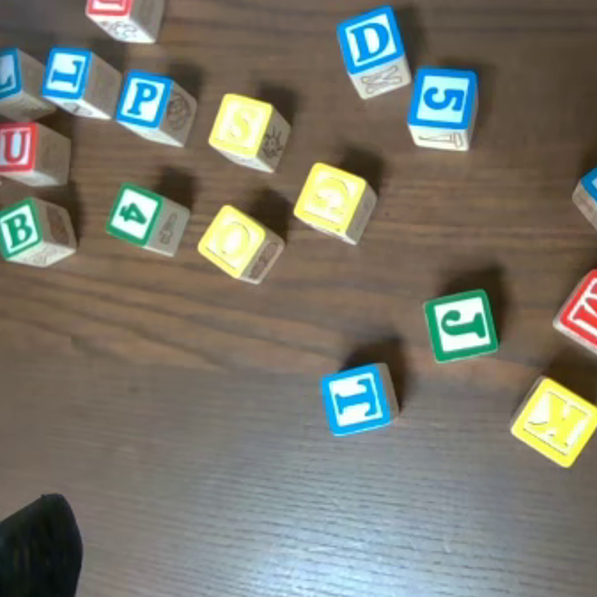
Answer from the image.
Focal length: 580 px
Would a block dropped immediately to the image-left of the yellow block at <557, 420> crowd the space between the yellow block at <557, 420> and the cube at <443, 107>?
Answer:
yes
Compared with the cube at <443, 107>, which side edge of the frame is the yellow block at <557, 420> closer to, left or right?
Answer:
right
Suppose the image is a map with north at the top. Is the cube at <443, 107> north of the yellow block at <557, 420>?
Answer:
yes
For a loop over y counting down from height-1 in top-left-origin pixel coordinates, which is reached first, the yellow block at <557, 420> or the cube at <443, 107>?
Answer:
the yellow block
